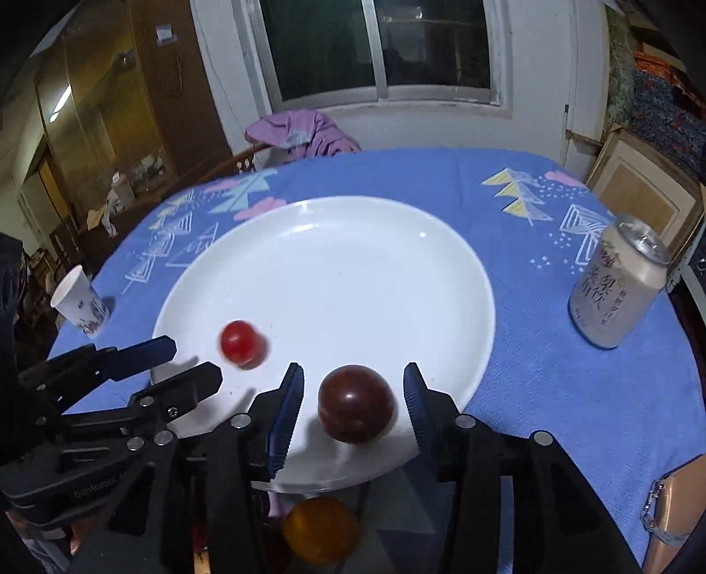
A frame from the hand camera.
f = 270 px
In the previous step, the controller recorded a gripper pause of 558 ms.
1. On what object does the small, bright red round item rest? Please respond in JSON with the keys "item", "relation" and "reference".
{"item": "small bright red round item", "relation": "on", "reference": "white plate"}
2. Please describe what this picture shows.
The picture shows black gripper fingers on either side of a dark maroon round item on a large white plate, which also holds a small red round item, on a table with a blue patterned cloth, a paper cup and a drink can.
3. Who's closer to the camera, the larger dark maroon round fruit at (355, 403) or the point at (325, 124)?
The larger dark maroon round fruit at (355, 403).
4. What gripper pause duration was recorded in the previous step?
The recorded gripper pause was 558 ms.
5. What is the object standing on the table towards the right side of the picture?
It is a light-coloured drink can with printed characters on its side.
